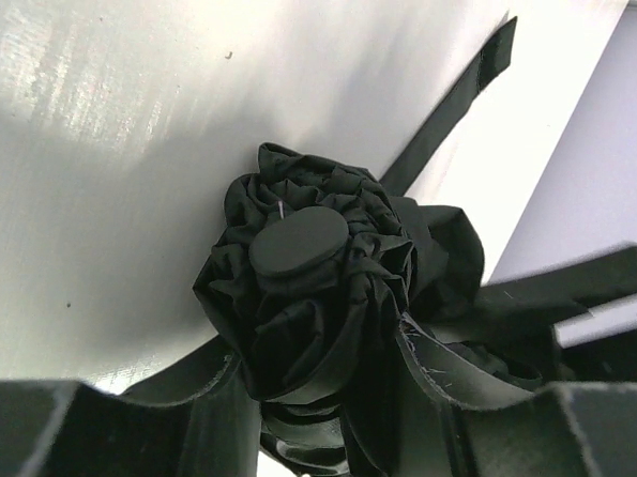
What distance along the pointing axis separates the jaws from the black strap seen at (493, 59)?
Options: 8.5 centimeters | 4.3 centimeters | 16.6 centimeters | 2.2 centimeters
16.6 centimeters

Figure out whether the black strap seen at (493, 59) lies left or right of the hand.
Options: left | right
right

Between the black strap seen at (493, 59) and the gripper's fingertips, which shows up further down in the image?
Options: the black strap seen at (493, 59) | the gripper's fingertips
the gripper's fingertips

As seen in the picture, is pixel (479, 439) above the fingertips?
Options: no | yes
no

